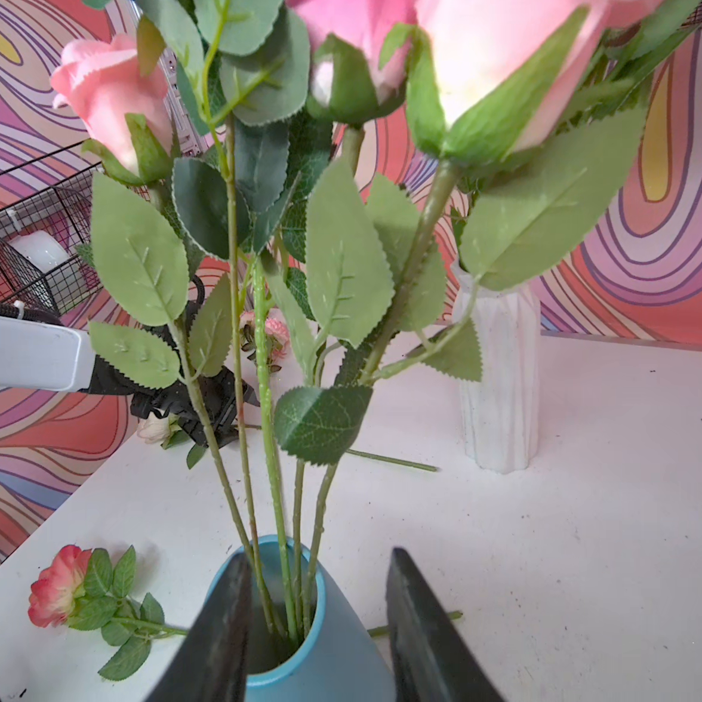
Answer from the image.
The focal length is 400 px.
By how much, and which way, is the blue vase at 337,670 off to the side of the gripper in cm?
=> Right: 1.1 cm.
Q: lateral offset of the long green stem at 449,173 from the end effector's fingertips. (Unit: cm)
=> Right: 3.7 cm.
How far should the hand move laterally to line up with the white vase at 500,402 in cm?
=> Right: 19.0 cm.
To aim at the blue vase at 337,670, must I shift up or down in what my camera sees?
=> Down.
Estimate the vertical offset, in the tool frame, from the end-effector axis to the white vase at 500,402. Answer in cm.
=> Down: 15.0 cm.
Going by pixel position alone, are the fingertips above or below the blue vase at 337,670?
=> Above.
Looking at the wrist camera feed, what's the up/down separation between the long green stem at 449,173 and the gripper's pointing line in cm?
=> Up: 7.7 cm.
